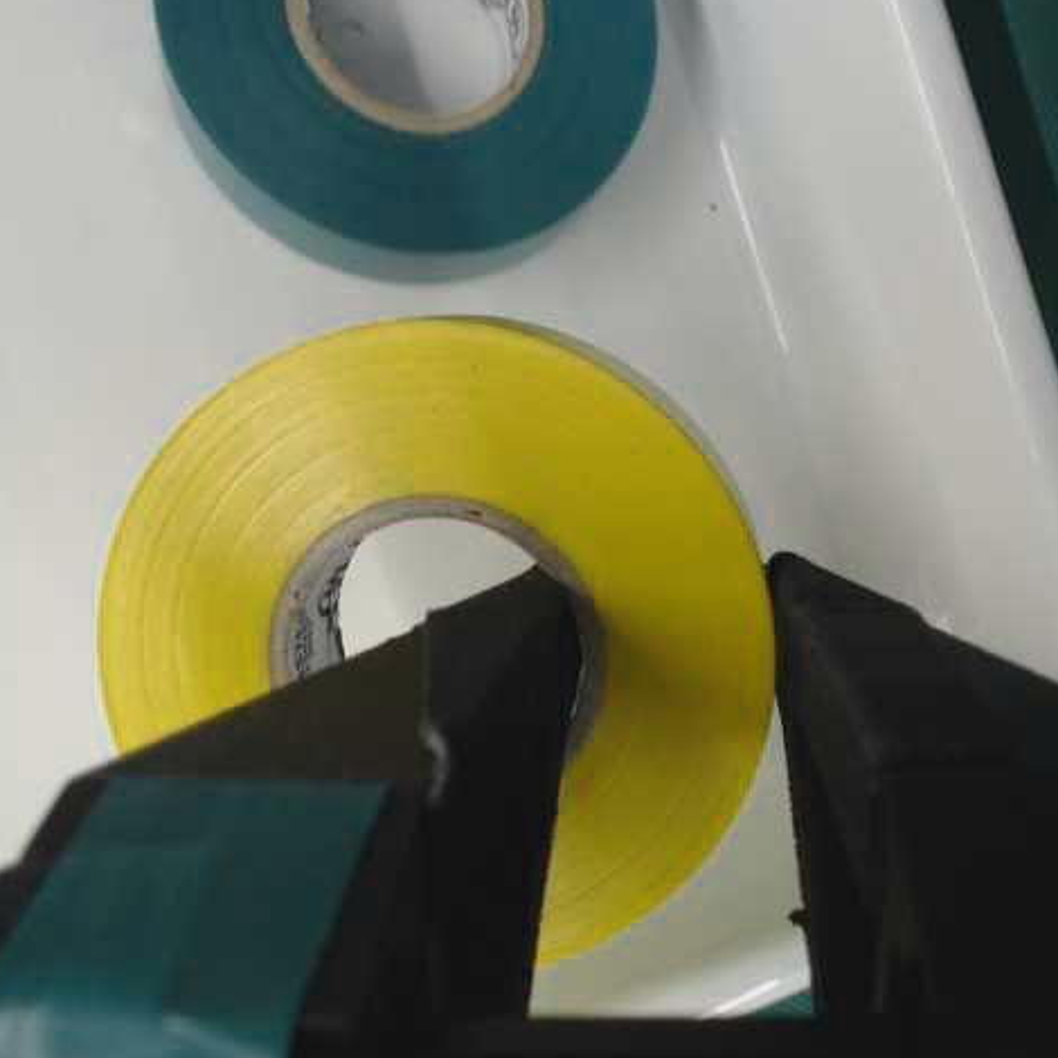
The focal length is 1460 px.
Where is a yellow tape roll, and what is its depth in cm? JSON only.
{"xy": [500, 415], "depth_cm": 13.2}
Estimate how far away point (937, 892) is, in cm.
8.1
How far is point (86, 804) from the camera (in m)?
0.084
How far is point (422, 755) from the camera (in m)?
0.094
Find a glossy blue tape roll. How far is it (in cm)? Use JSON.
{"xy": [473, 178], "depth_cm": 21.6}
